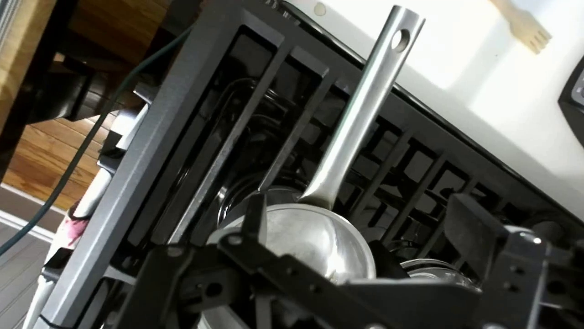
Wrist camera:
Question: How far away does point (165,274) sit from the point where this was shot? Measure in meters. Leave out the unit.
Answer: 0.096

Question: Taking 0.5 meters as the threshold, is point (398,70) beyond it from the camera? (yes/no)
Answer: no

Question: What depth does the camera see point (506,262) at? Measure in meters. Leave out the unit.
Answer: 0.096

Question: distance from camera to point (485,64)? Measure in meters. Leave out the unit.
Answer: 0.390

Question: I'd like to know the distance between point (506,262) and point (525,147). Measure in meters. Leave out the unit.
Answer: 0.410

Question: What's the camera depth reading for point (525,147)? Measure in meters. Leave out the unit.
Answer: 0.428

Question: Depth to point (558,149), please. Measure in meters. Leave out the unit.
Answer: 0.433

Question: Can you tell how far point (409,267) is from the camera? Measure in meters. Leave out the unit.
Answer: 0.380

